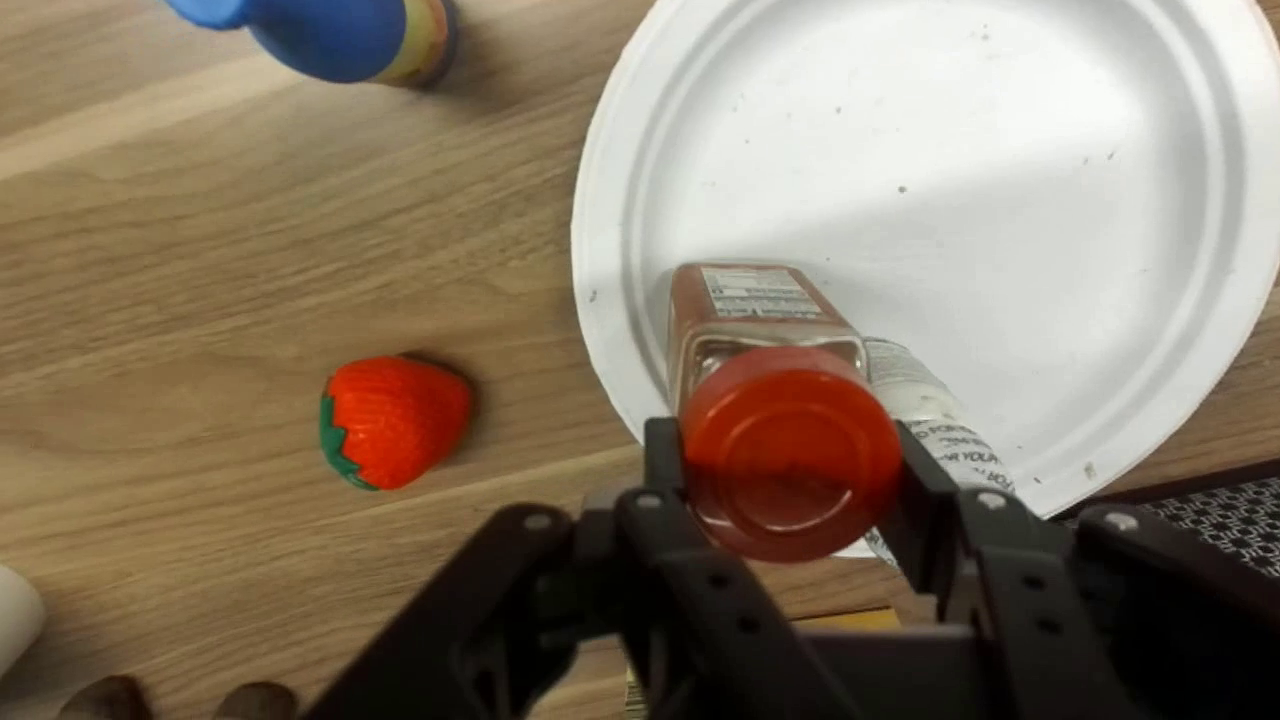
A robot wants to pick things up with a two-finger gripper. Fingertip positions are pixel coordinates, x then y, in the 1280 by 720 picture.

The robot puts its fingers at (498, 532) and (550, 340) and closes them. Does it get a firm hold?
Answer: No

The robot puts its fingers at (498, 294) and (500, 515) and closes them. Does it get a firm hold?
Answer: No

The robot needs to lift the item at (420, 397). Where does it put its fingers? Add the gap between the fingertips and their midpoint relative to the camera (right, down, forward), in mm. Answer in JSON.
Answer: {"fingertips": [[323, 340], [481, 457]], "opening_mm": 68, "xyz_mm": [-85, 13, 261]}

